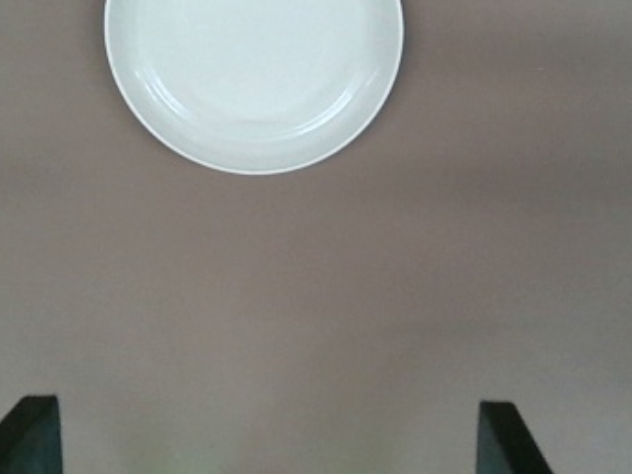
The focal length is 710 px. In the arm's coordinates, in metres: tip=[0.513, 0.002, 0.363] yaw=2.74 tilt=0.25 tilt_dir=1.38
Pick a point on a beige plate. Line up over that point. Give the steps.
Beige plate: pixel (254, 26)
Where the gripper would land: (273, 61)
Error right in the image ≈ -0.013 m
Error up in the image ≈ 0.025 m
Image right, in the arm's axes = (cos(yaw), sin(yaw)) = (cos(2.74), sin(2.74)) = (-0.920, 0.391)
Image up, in the arm's axes = (-sin(yaw), cos(yaw)) = (-0.391, -0.920)
Move = error right × image right + error up × image up = -0.013 × (-0.920, 0.391) + 0.025 × (-0.391, -0.920) = (0.002, -0.028) m
Target = tip + move = (0.513, 0.002) + (0.002, -0.028) = (0.515, -0.026) m
Distance to move = √(0.002² + (-0.028)²) = 0.028 m
Already lined up (within 0.02 m)? 0.028 ≥ 0.02, so no
